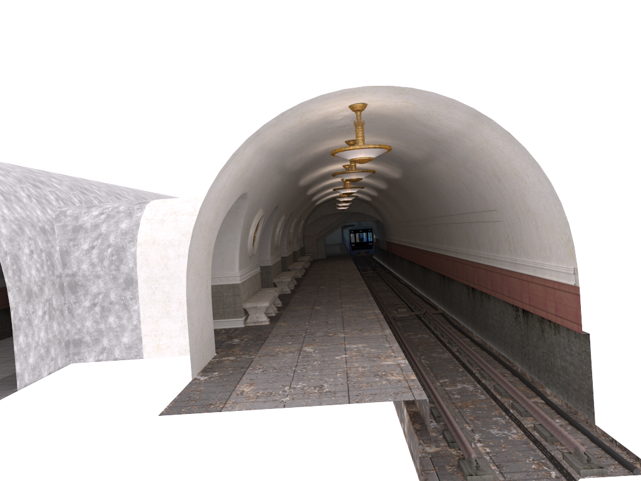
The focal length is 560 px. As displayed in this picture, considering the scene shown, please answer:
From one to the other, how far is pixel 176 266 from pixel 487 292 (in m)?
7.10

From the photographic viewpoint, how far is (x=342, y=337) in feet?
34.0

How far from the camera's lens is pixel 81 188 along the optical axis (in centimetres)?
1289

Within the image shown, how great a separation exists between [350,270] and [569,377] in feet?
59.2

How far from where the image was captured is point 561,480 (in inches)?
260

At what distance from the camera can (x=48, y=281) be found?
922 centimetres

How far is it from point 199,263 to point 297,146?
3.62 meters

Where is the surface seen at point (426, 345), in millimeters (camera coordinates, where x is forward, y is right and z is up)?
(14343, 2741, -2709)

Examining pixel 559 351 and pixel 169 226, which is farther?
pixel 169 226

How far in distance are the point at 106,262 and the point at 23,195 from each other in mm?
1906

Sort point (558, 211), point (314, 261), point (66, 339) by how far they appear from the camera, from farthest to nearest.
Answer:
1. point (314, 261)
2. point (66, 339)
3. point (558, 211)

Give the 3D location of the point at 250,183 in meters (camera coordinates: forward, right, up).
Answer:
(10.66, -1.34, 1.09)

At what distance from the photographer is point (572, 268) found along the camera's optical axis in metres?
7.96

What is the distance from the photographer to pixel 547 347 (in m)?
9.52

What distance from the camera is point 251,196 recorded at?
459 inches

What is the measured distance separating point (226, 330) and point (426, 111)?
20.6 feet

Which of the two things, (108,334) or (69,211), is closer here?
(108,334)

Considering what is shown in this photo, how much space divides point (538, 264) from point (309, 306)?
22.8 feet

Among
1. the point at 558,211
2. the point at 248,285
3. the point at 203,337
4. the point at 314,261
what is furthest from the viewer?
the point at 314,261

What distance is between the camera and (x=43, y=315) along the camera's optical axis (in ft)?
29.3

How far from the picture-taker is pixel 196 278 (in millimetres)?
8566

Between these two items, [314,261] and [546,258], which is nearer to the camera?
[546,258]

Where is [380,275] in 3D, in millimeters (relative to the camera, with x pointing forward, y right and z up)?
(34170, 3718, -2138)
